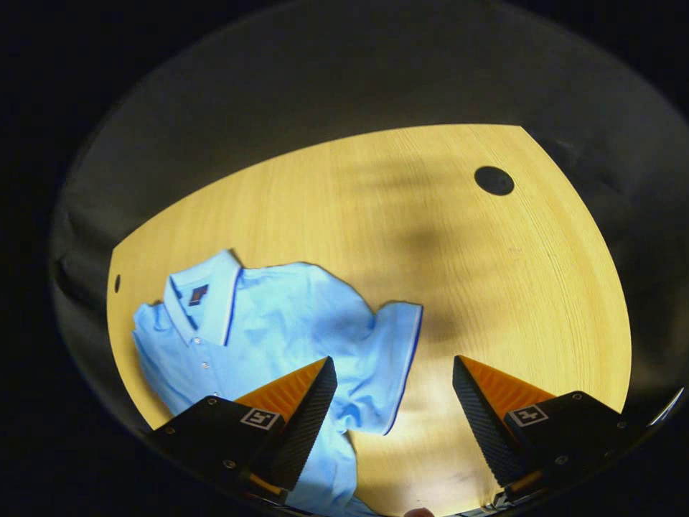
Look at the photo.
In this photo, does the wooden table near [430, 237] lie less than 400 millimetres from the point the shot was taken from? yes
Quick one: the spot at pixel [362, 385] nearer the lens than the light blue polo shirt near [273, 323]? yes
Judging from the image, how far is the light blue polo shirt near [273, 323] from the wooden table near [430, 237]? Tell me briefly. Around 188 millimetres.
Going by depth from the camera, is the spot at pixel [535, 252] the nearer one relative to the spot at pixel [204, 299]? yes
How far away from the viewer does the spot at pixel [272, 171] sit? Tell me briefly. That's 324 millimetres.
Say the depth of the spot at pixel [347, 301]. Tell me briefly. Close to 211 millimetres.
